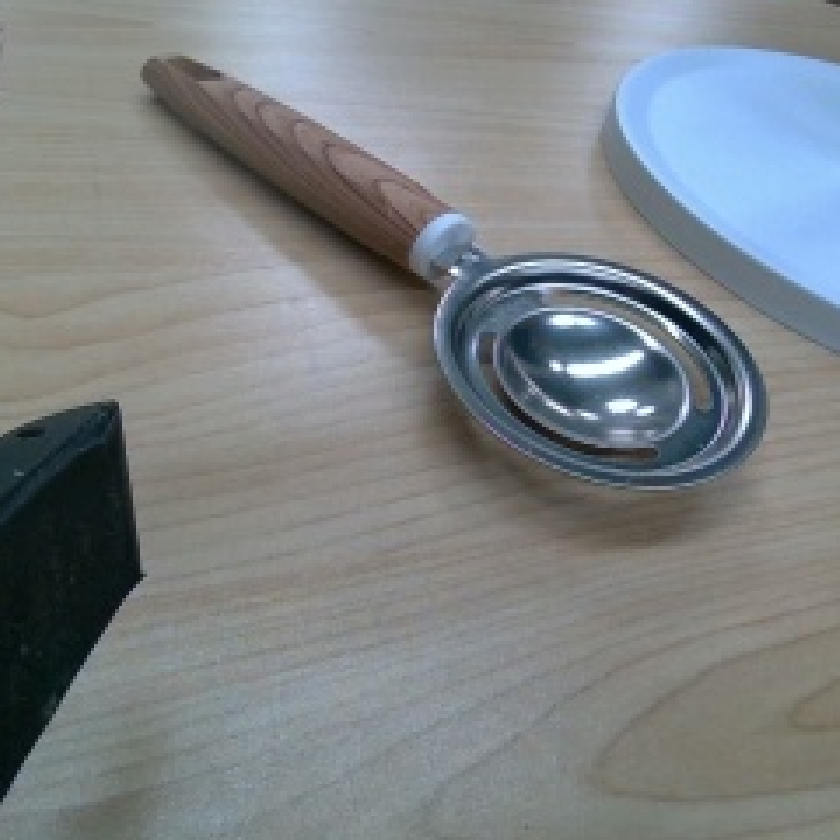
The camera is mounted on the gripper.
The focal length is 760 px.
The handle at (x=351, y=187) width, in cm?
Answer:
1.9 centimeters.
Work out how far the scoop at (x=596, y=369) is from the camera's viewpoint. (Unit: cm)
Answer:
16.5 centimeters.
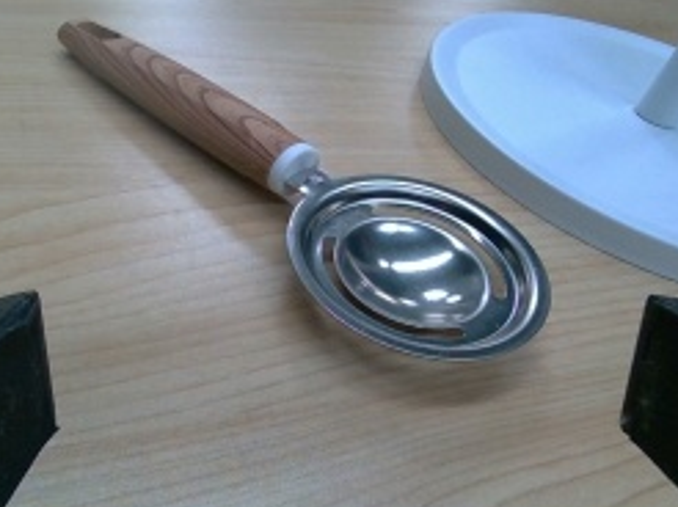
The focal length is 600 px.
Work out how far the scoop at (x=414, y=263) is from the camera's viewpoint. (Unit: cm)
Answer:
16.6 centimeters.
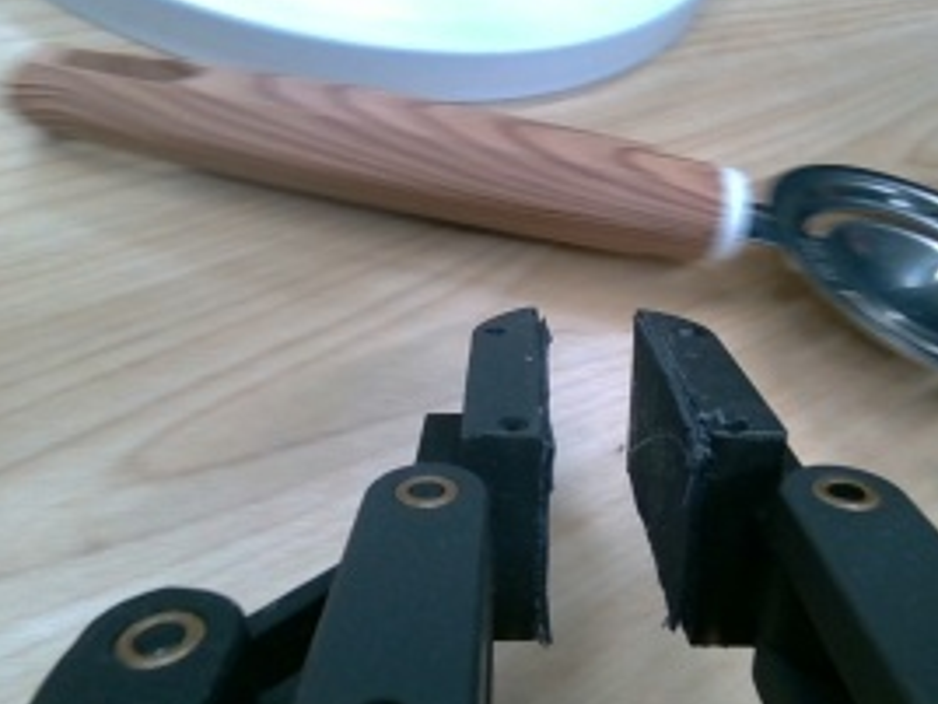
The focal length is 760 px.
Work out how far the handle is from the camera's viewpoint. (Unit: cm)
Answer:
12.5 centimeters.
